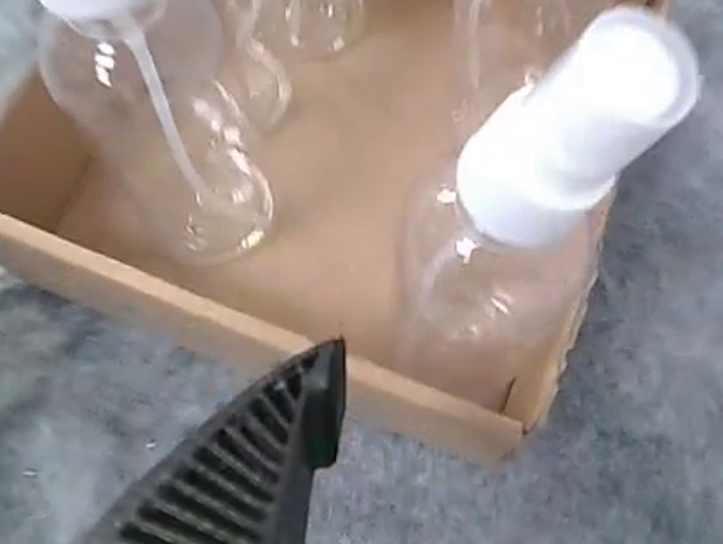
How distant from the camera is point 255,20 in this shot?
0.264 metres

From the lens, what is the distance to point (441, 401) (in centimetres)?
18.0

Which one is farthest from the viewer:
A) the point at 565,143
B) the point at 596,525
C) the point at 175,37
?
the point at 596,525

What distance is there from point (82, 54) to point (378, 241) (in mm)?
114

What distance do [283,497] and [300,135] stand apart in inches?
7.26

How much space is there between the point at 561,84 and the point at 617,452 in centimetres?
15.1

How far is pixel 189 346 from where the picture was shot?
0.232 meters

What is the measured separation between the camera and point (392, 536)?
0.732 ft

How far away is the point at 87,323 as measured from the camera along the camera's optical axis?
0.245 metres

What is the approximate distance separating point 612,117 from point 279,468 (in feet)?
0.207

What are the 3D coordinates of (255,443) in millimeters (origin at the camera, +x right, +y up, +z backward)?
(-14, -23, -108)

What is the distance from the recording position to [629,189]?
0.853 ft

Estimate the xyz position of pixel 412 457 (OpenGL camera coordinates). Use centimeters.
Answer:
(1.5, -5.4, -23.0)

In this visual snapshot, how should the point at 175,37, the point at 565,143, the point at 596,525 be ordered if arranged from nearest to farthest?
the point at 565,143
the point at 175,37
the point at 596,525

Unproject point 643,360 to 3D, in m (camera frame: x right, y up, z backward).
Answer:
(0.087, -0.027, -0.237)

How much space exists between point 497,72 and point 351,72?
54mm

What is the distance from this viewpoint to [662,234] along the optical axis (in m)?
0.253

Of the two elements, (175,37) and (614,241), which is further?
(614,241)

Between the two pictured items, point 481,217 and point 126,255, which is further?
point 126,255

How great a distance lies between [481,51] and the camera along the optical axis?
246 mm

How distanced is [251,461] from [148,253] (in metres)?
0.159

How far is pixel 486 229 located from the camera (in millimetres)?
140

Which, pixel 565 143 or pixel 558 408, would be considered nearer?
pixel 565 143
